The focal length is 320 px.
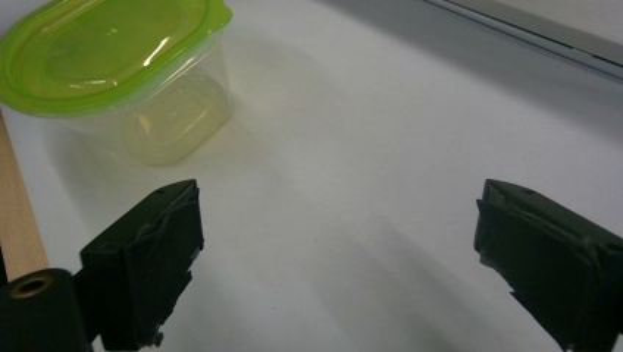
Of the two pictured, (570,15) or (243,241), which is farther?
(570,15)

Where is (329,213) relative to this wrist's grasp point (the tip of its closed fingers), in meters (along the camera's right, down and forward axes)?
(0.000, 0.011, 0.036)

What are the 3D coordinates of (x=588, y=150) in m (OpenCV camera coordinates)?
(0.126, -0.012, 0.144)

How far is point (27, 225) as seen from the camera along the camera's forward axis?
170mm

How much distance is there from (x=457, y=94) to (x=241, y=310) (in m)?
0.153

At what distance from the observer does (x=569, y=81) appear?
6.51 inches

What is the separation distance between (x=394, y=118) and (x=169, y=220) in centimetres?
13.1

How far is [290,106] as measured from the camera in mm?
187

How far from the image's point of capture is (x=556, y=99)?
0.529 ft

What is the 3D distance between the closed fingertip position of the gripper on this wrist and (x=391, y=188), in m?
0.048

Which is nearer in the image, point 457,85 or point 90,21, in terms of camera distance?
point 90,21

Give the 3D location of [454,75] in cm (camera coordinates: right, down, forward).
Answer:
(8.1, -5.7, 18.0)

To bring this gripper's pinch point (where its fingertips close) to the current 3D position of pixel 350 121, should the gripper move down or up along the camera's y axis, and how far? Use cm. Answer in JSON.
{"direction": "up", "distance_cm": 3.6}

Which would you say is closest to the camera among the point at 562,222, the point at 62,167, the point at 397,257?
the point at 562,222

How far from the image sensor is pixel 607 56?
6.27 inches

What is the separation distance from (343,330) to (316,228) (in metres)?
0.044

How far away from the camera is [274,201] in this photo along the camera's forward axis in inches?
6.15

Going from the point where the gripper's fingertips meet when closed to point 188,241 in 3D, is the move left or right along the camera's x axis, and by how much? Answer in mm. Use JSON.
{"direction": "left", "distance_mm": 41}

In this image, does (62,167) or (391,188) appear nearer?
(391,188)

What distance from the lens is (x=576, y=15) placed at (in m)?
0.169

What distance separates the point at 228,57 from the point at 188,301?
0.157 m

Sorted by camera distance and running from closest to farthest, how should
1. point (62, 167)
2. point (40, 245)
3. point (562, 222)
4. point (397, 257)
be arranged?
point (562, 222), point (397, 257), point (40, 245), point (62, 167)

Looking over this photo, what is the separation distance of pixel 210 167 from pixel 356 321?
10.6 cm

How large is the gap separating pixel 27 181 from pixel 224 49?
14.5 centimetres

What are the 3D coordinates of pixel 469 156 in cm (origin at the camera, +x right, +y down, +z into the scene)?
(7.6, -0.9, 15.3)

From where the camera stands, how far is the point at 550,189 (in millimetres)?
138

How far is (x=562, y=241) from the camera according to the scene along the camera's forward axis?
0.063 meters
